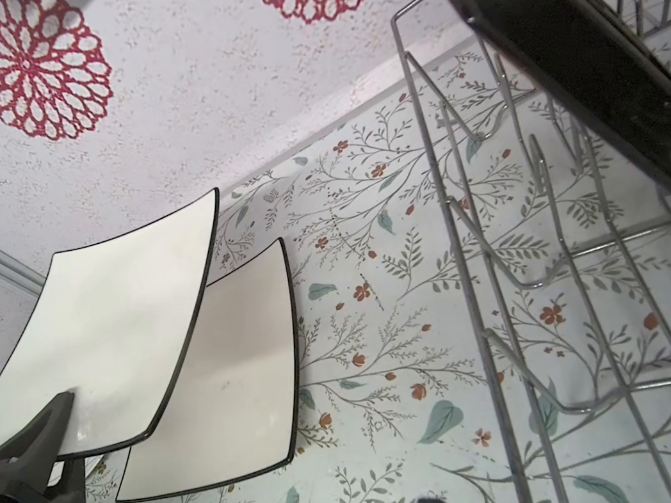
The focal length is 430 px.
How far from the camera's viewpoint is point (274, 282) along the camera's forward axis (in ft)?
1.494

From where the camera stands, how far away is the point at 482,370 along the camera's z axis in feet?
1.020

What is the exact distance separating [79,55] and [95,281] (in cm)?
28.8

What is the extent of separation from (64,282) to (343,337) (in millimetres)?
289

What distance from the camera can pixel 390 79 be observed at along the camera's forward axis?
555 millimetres

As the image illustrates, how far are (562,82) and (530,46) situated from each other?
17 mm

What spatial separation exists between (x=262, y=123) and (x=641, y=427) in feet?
1.626

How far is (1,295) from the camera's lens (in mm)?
711

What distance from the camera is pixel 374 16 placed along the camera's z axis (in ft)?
1.686

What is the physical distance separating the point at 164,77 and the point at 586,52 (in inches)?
19.14

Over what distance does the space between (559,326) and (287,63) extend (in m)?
0.402

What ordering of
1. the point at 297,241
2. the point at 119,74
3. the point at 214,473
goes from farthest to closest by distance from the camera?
the point at 119,74 → the point at 297,241 → the point at 214,473

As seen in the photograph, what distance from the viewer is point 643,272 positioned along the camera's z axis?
299mm

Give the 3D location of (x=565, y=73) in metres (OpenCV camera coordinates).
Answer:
(0.072, -0.054, 0.162)

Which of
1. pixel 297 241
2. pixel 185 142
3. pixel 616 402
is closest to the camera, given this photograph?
pixel 616 402

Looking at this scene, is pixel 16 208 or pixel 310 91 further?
pixel 16 208

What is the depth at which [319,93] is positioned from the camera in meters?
0.569

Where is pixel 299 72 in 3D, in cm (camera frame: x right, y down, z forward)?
(-5.0, -20.6, 54.8)

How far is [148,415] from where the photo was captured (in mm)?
263

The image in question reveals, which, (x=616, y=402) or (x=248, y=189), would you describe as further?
(x=248, y=189)

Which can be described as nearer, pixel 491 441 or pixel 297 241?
pixel 491 441

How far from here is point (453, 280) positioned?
35.6 centimetres

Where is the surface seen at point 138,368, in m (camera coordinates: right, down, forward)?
(-0.148, 0.082, 0.295)
